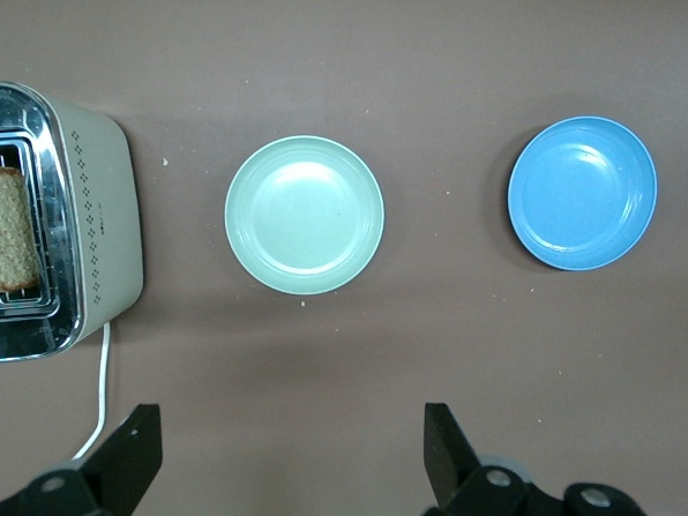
[request] If x were measured rightward from the left edge, which of the toaster and the image centre would have the higher x, the object or the centre?
[reply] The centre
[request] In the camera view, is neither 'the gripper is left of the toaster' nor 'the toaster is right of the gripper' false?
[reply] No
